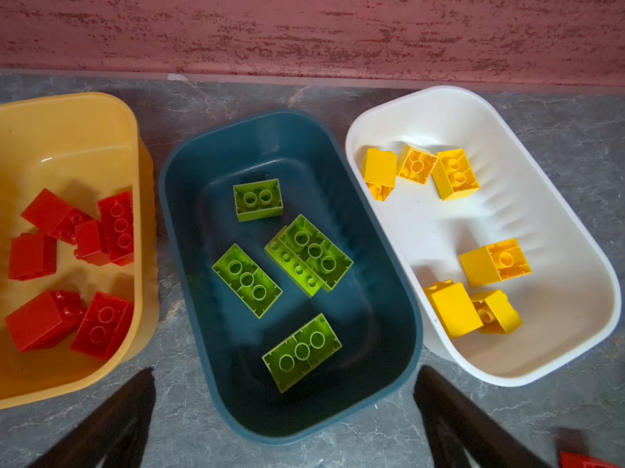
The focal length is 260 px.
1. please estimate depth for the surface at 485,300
~25.5cm
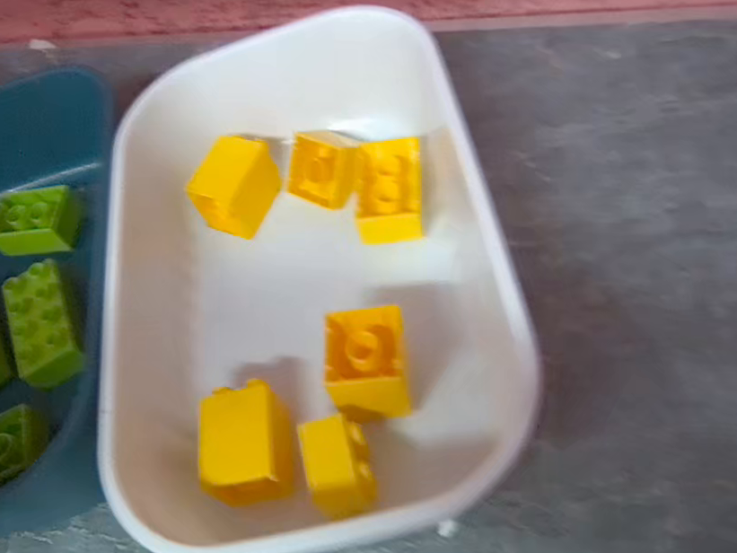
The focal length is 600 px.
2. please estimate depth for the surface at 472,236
~25.5cm
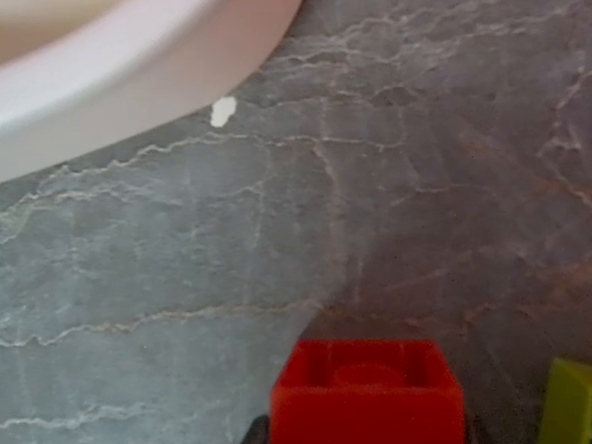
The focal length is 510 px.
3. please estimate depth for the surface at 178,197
~12.2cm
